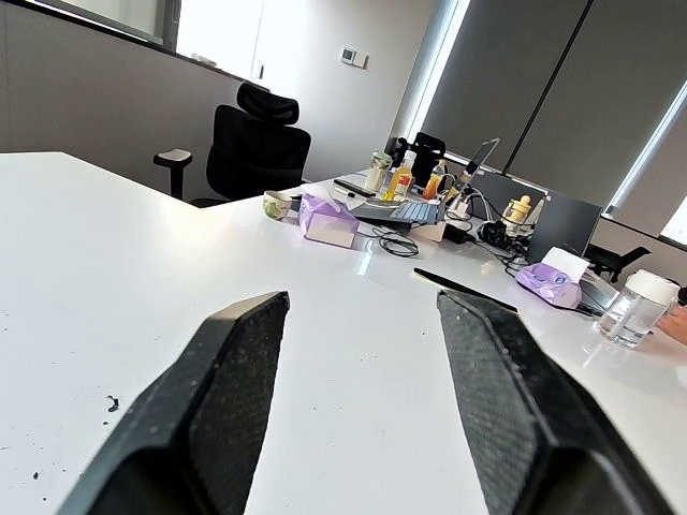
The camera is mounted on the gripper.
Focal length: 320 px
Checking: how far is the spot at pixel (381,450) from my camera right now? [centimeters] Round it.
Around 25 cm
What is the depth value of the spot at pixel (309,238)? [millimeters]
Around 604 mm
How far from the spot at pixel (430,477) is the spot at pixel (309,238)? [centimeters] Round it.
Around 45 cm
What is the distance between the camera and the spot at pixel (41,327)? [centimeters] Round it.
Around 24 cm
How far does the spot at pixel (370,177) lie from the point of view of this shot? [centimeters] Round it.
Around 125 cm
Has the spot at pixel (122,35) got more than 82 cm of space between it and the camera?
Yes
